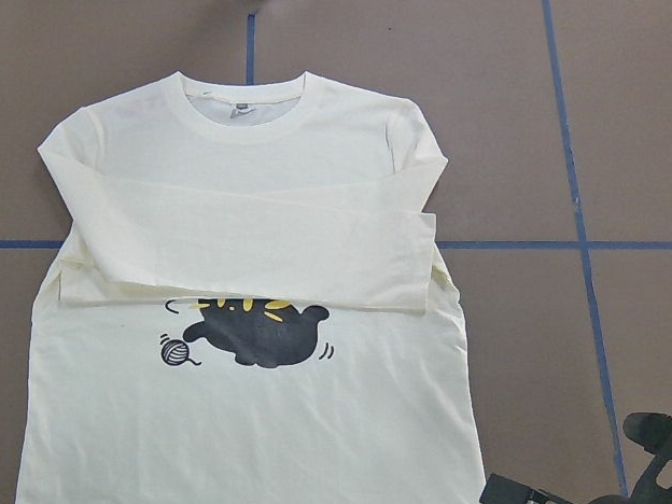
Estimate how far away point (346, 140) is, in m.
0.94
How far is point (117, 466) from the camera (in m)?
0.80
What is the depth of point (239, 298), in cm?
86.9
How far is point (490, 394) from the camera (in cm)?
83.4
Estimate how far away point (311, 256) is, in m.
0.89
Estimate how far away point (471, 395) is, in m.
0.83
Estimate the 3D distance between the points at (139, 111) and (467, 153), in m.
0.42
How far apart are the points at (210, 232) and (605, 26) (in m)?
0.62
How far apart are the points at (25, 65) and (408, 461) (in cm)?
70.1
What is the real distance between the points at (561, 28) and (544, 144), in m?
0.19
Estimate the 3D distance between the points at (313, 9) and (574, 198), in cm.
43.1
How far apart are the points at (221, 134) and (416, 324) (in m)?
0.34
